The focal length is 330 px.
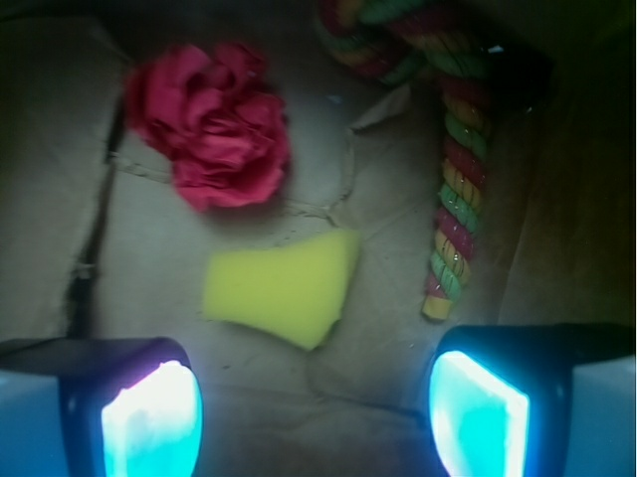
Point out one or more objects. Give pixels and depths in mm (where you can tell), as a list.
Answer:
- bunched red cloth ball [209,124]: 110 mm
- plain yellow sponge block [285,288]

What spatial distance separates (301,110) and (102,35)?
0.100 meters

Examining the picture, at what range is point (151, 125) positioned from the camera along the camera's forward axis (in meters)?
0.114

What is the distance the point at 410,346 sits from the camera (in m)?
0.149

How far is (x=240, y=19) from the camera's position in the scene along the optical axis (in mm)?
144

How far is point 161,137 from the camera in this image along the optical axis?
0.117m

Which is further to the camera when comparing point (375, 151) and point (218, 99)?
point (375, 151)

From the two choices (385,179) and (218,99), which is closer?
(218,99)

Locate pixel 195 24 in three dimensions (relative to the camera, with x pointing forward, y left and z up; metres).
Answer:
(0.143, 0.049, 0.100)

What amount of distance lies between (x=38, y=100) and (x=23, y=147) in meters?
0.023

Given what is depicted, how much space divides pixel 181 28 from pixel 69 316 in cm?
14.0

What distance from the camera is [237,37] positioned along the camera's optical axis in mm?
144

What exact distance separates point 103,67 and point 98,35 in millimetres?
16

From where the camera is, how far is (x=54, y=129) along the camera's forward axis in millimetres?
143

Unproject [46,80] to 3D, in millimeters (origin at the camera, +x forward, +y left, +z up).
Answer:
(143, 121, 77)

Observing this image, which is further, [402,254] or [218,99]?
[402,254]

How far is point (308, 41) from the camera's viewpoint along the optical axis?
0.146m

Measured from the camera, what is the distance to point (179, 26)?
5.64 inches
